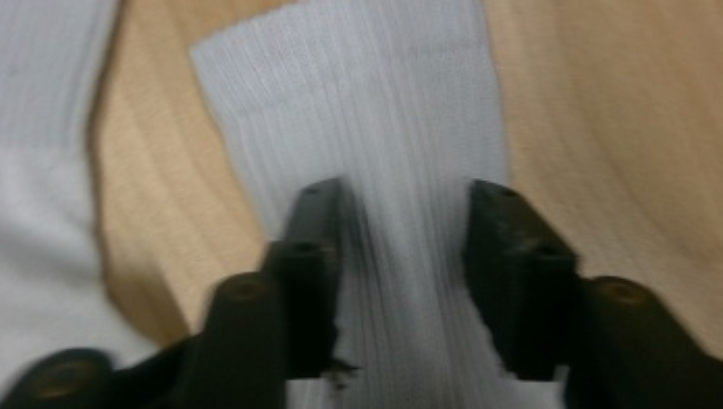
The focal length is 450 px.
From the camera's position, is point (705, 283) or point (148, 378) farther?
point (705, 283)

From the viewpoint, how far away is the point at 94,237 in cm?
11.1

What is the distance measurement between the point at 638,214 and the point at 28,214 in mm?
152

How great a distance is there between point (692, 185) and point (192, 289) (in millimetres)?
129

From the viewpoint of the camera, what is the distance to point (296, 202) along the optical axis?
0.295 ft

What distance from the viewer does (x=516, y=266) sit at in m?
0.073

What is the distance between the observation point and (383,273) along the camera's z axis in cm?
9.5

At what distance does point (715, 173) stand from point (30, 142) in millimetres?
172

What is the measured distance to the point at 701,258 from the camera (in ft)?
0.370

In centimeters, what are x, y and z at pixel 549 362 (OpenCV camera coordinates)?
(3.1, 2.6, 7.4)

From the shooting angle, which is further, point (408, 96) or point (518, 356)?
point (408, 96)

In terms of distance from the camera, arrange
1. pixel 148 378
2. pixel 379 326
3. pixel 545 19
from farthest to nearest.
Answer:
pixel 545 19 > pixel 379 326 > pixel 148 378

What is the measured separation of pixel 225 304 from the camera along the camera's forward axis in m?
0.068

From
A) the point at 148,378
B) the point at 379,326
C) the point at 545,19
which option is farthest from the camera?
the point at 545,19

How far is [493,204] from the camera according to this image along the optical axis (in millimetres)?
87

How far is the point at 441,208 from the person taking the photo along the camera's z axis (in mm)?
96

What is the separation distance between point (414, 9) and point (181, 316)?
9.1 cm

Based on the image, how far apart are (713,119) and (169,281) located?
14.3 cm

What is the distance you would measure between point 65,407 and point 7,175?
3.33 inches

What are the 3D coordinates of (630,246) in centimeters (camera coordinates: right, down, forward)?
(6.7, 1.0, 11.3)

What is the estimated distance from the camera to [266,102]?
96 mm

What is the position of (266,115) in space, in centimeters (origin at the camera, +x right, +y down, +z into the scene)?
(-2.0, -1.9, 9.6)
